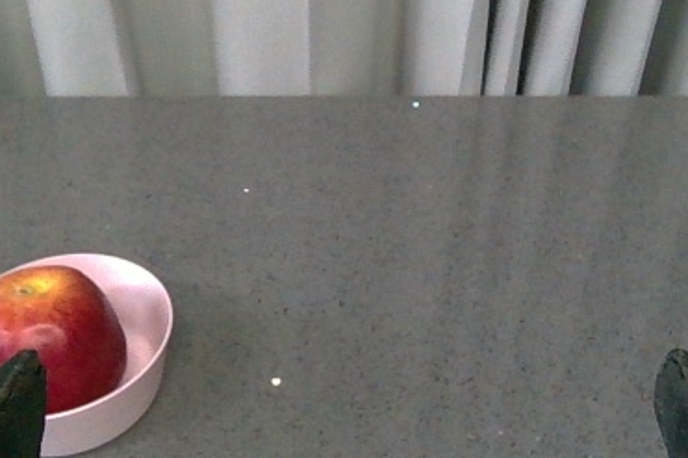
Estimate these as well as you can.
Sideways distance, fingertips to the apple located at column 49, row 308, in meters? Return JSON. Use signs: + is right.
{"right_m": -0.124}

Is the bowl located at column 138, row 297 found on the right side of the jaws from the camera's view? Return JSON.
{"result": false}

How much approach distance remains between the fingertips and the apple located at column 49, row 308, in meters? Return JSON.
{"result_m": 0.204}

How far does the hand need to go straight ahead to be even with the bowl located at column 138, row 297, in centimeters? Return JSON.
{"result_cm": 26.3}

